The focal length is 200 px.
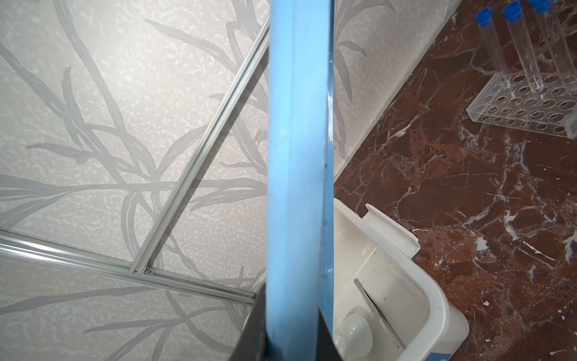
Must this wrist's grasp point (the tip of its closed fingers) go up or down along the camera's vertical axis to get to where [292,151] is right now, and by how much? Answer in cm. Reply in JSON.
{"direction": "up", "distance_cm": 5.8}

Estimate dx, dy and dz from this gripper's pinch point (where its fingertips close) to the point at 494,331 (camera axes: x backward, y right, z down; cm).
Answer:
(-17.5, 27.8, 13.8)

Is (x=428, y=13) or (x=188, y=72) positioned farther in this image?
(x=428, y=13)

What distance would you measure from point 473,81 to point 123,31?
734mm

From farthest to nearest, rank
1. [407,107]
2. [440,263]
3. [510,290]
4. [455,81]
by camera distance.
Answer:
[407,107] → [455,81] → [440,263] → [510,290]

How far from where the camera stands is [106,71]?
427 millimetres

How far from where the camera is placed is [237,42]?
0.479m

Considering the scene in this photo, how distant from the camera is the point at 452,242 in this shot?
1.127ft

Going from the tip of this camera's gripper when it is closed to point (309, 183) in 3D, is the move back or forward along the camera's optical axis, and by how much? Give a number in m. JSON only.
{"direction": "back", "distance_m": 0.040}

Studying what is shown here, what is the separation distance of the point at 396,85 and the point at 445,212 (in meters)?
0.426

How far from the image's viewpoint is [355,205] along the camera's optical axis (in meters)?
0.540

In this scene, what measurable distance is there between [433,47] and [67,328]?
1.083 meters

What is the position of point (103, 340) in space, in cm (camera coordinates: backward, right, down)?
(-44.7, -40.7, 33.2)

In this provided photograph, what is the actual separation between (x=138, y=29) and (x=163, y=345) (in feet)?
2.237

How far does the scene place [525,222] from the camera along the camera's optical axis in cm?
28.8

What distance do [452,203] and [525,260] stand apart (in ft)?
0.376

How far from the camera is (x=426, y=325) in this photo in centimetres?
19.3

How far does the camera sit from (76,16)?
384mm

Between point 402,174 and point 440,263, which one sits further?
point 402,174

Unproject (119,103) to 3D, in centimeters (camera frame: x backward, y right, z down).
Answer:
(-45.2, -37.5, -16.0)

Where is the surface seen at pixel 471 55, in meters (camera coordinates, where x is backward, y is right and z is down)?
(-0.459, 0.420, -0.264)

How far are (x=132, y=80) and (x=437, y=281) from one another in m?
0.702

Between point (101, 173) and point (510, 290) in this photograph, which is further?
point (101, 173)

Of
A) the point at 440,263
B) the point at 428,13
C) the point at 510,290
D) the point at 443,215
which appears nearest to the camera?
the point at 510,290

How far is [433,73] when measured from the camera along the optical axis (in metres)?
0.519

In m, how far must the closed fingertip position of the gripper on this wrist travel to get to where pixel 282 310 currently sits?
0.042

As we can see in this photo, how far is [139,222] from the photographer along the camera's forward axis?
21.91 inches
